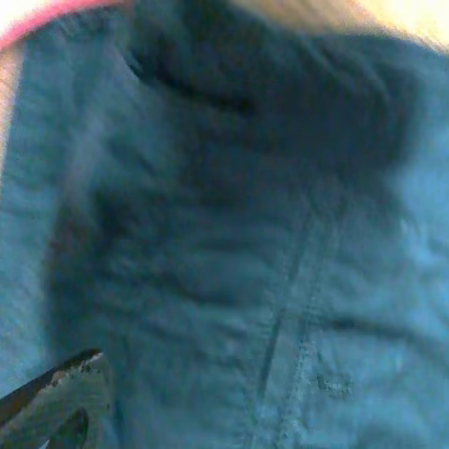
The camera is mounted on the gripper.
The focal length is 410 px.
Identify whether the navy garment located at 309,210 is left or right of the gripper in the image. right
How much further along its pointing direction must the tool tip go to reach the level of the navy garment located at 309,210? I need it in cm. 11.5
